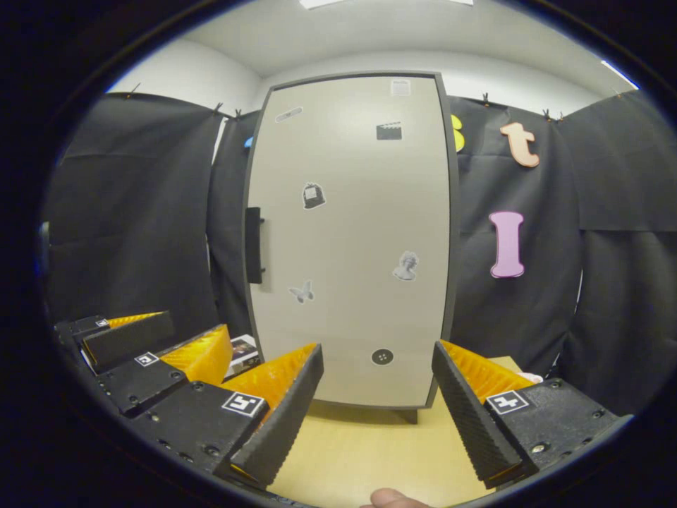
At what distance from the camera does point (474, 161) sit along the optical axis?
0.781 meters

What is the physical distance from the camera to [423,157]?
0.331m

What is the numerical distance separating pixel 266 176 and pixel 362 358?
44.4cm

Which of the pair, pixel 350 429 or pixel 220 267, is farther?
pixel 220 267

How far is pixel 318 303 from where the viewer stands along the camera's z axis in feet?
1.309

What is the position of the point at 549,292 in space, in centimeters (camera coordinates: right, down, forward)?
(91.4, 19.1, 65.5)

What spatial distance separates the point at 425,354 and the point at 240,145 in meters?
1.337

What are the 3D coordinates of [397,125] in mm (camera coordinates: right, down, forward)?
(96, -266, 337)

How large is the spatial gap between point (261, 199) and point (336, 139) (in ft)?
0.634

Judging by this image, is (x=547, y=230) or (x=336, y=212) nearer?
(x=336, y=212)

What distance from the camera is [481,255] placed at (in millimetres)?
776

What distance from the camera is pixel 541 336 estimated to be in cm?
66.1

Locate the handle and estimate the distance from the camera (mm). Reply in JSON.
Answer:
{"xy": [254, 245], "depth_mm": 420}

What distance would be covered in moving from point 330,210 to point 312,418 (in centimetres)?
60.9

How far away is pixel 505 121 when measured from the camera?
2.315ft

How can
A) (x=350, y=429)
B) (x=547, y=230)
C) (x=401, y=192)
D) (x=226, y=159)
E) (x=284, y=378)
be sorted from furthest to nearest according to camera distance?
(x=226, y=159) > (x=547, y=230) > (x=350, y=429) > (x=401, y=192) > (x=284, y=378)

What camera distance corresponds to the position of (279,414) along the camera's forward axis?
73mm

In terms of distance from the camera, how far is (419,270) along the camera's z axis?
34.6 cm
